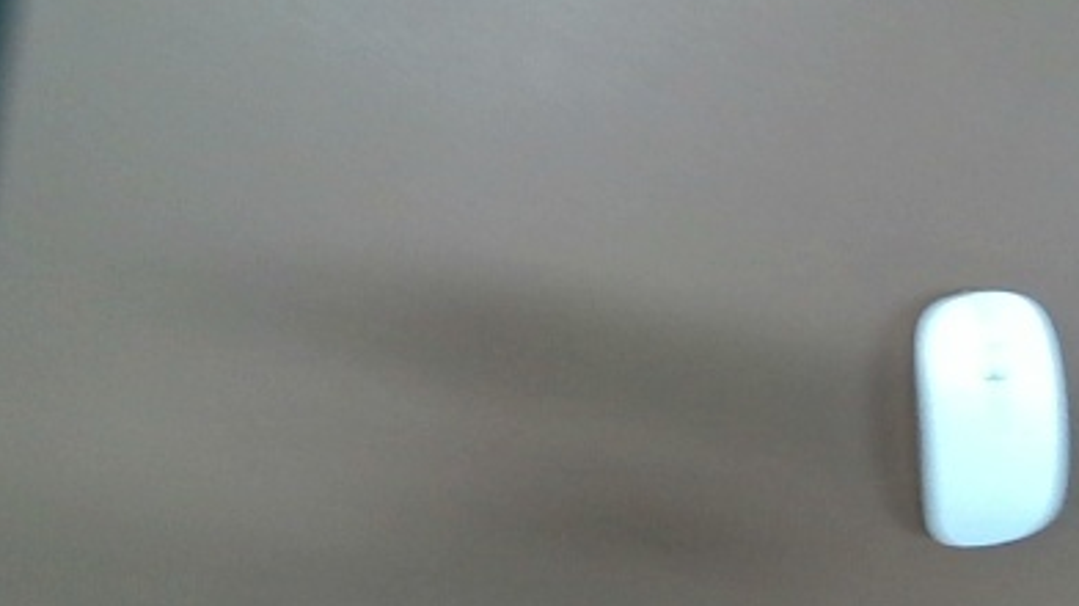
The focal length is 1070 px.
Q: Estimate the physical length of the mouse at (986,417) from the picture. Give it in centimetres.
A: ~11.2 centimetres.
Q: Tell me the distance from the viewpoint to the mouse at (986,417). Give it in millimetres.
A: ~453 millimetres.
